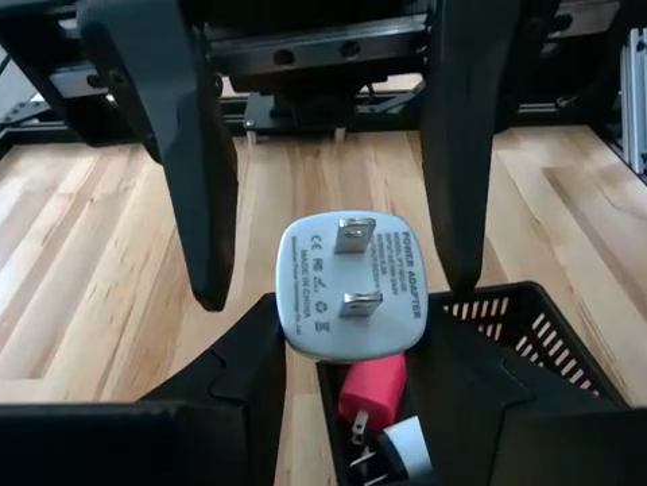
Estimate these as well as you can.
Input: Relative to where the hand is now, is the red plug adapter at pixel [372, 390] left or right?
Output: For the red plug adapter at pixel [372, 390], it's right.
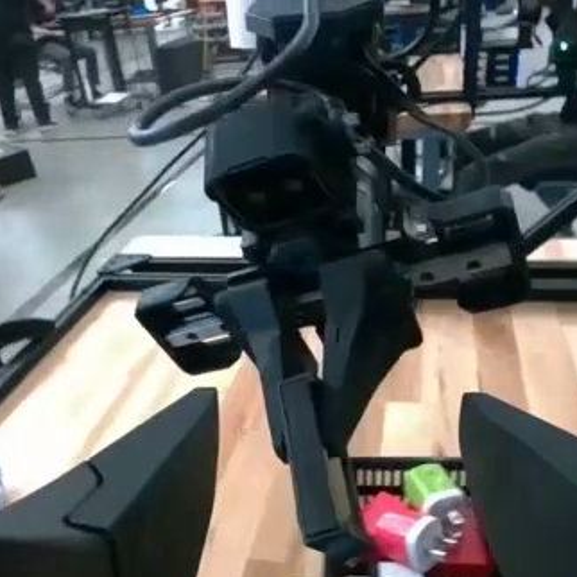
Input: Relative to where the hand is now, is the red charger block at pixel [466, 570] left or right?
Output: For the red charger block at pixel [466, 570], it's right.
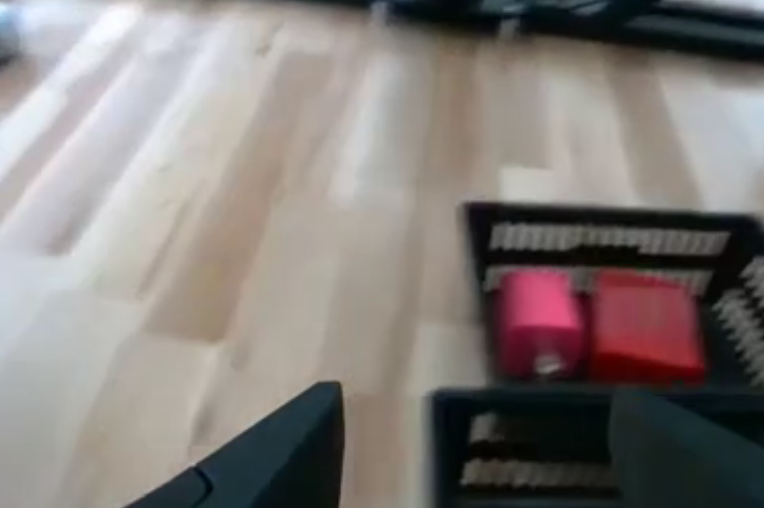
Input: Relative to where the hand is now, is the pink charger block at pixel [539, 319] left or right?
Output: For the pink charger block at pixel [539, 319], it's right.
